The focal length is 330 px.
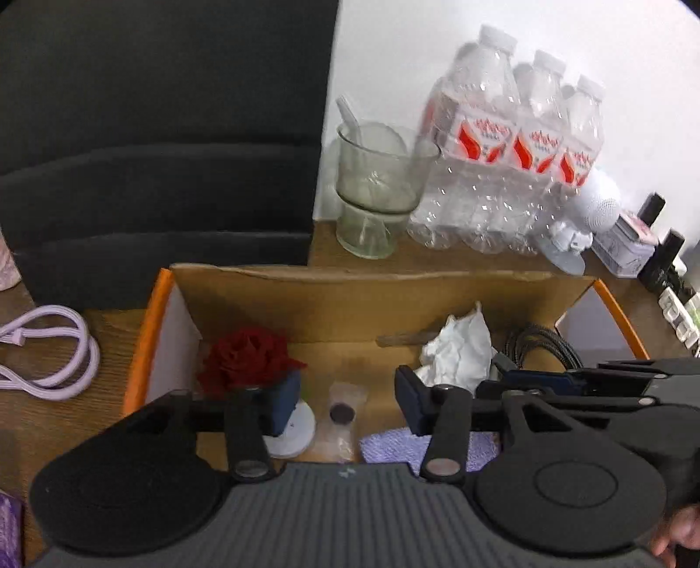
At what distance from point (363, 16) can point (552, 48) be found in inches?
7.34

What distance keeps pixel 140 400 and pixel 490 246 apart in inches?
13.84

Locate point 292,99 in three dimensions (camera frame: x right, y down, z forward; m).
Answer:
(-0.029, -0.098, 0.143)

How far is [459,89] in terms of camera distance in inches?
8.53

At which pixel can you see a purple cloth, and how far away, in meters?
[393, 441], 0.154 meters

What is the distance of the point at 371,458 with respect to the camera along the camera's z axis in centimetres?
15.1

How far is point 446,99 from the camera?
8.98 inches

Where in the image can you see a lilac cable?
(57, 349)

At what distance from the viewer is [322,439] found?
0.175m

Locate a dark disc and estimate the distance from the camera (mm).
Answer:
[341, 414], 184 mm

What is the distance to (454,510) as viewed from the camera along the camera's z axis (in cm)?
4.7

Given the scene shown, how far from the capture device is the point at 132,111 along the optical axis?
4.96 inches

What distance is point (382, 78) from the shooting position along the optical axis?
232 mm

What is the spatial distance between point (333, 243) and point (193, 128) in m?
0.177

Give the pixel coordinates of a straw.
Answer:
[349,116]

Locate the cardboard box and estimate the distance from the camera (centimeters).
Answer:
[151,331], 13.1 centimeters

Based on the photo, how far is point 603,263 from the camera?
0.385 meters

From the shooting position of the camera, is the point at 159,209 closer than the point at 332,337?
Yes

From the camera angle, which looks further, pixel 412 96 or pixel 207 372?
pixel 412 96

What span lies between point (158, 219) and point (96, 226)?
49 millimetres

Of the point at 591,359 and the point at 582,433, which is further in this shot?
the point at 591,359

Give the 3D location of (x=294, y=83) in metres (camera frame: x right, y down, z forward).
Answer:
(-0.027, -0.104, 0.137)

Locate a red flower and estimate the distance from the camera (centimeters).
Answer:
(249, 358), 16.5 centimeters
